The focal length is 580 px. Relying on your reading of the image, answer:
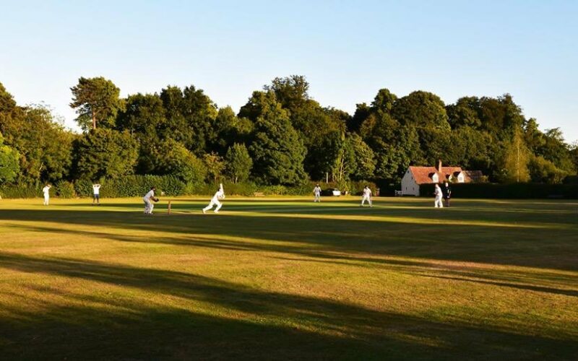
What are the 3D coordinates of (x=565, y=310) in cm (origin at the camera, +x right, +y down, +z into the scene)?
(417, 196, 869)

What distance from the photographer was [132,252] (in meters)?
15.5

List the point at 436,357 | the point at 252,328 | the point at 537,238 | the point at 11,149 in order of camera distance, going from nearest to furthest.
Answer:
the point at 436,357 → the point at 252,328 → the point at 537,238 → the point at 11,149

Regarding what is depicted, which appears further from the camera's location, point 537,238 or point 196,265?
point 537,238

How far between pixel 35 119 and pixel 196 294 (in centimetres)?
7804

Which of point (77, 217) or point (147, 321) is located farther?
point (77, 217)

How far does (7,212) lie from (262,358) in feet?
114

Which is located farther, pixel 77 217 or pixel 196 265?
pixel 77 217

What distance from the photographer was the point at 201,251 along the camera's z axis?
15.8 meters

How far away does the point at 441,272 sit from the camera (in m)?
12.3

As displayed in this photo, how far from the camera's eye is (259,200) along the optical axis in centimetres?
6775

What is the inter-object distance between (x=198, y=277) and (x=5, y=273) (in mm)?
4017

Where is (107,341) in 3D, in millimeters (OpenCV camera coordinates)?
(-2151, 1903, 6812)

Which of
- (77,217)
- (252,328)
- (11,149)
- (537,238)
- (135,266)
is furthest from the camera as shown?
(11,149)

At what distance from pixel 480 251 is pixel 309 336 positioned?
10.4m

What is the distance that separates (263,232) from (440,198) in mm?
26095

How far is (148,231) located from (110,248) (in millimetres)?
5823

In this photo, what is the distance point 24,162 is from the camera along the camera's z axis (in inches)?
2931

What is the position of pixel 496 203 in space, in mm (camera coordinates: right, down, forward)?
(21422, 2347, 59344)

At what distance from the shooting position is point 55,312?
827 cm

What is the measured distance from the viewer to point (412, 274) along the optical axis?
11953 mm

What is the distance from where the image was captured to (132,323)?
7.70 m

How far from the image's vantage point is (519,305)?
895 centimetres
